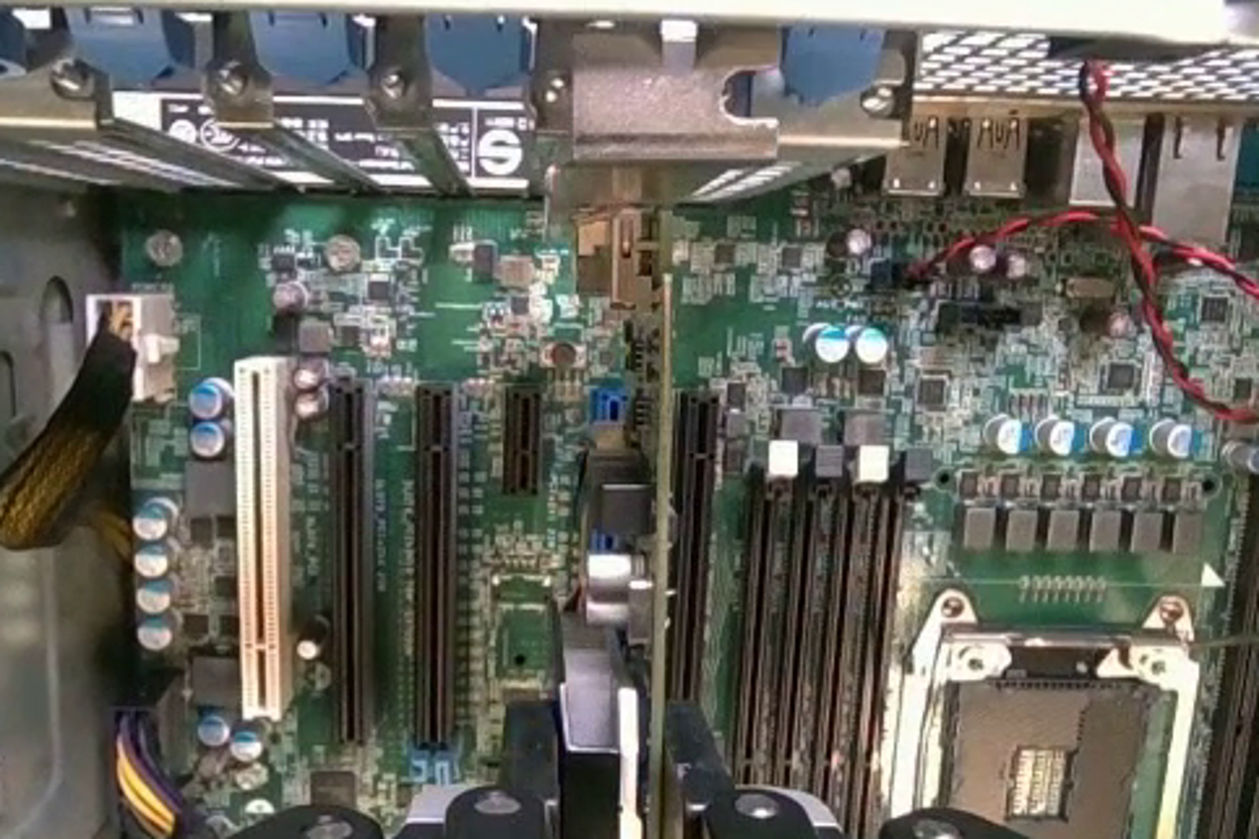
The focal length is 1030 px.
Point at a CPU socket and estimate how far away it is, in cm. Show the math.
Location: (1046, 751)
Opposite edges: (895, 711), (1190, 746)
Size in the image = sqrt((1190 - 895)**2 + (746 - 711)**2) = 297 px
True size ~ 7.9 cm
Distance = focal length * true size / size in the image = 1030 * 7.9 / 297 = 27.4 cm
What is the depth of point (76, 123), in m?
0.129
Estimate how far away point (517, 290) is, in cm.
24.3
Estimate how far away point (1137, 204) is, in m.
0.214
